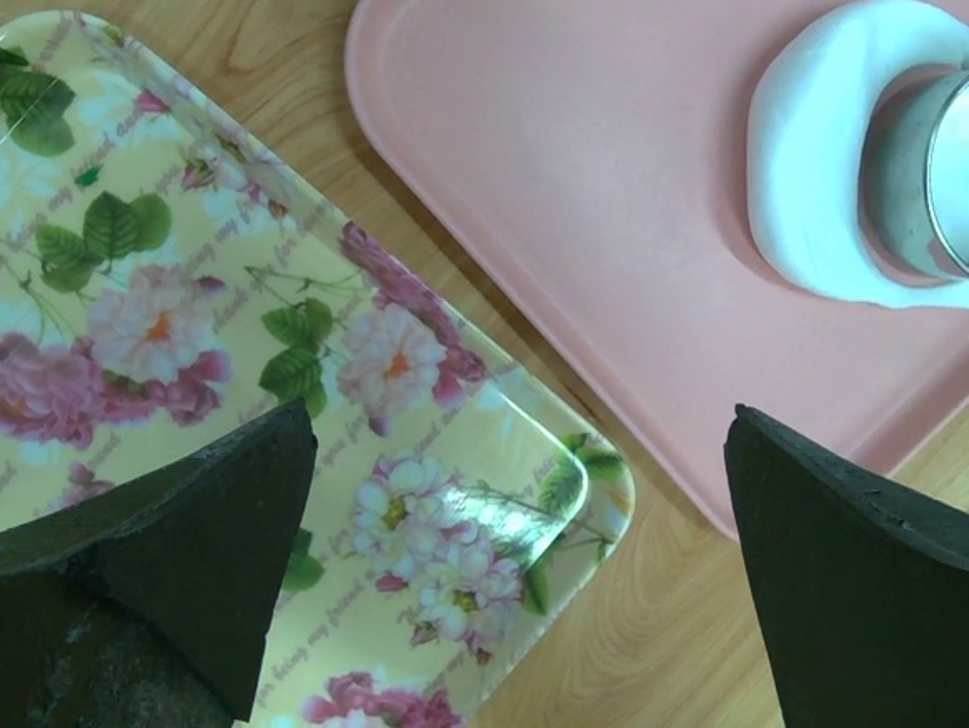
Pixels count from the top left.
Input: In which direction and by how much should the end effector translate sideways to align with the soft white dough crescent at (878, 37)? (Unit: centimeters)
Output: right 10.7 cm
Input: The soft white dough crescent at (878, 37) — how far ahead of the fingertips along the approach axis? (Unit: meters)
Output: about 0.124 m
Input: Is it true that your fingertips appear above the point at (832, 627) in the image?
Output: yes
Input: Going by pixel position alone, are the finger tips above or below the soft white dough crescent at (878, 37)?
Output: below
